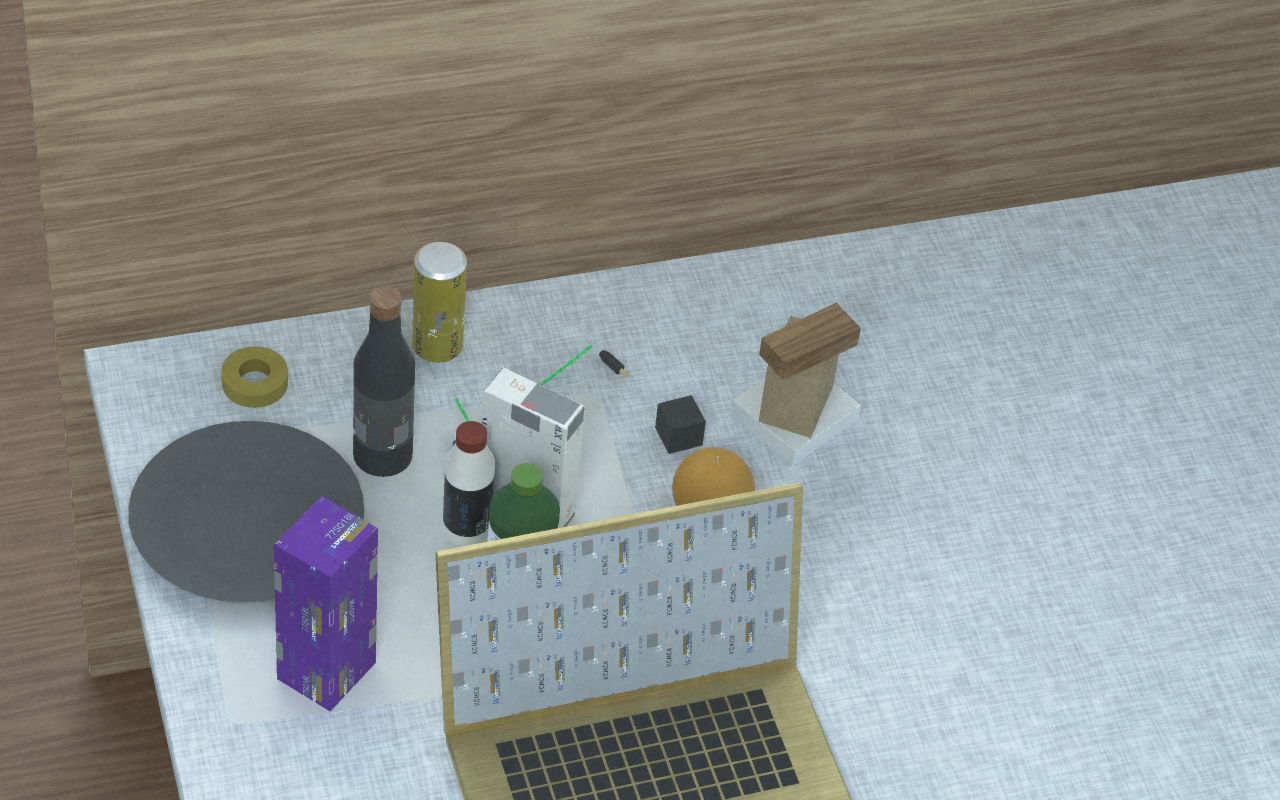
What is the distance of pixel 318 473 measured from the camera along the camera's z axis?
121.31 inches

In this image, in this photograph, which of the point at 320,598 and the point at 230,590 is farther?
the point at 230,590

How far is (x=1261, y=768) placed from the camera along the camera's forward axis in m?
2.942

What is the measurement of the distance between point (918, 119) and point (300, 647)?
111.5cm

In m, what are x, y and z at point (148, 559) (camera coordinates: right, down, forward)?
(-0.475, 0.154, 2.984)

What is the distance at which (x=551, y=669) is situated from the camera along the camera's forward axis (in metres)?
2.877

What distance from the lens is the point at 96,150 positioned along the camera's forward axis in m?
3.269

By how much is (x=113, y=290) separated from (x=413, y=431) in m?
0.484

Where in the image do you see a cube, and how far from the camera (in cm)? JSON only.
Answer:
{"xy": [680, 424], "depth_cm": 312.6}

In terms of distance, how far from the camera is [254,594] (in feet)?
9.740

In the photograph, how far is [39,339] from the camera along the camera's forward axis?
4.320 m

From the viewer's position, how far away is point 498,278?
3.593 metres

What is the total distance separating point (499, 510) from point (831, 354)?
400mm

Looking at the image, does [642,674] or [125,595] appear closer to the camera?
[642,674]

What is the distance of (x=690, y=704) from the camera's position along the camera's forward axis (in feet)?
9.601

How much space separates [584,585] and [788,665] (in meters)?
0.251

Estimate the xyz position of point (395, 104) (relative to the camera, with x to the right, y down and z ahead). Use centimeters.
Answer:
(-26.4, -32.0, 333.9)
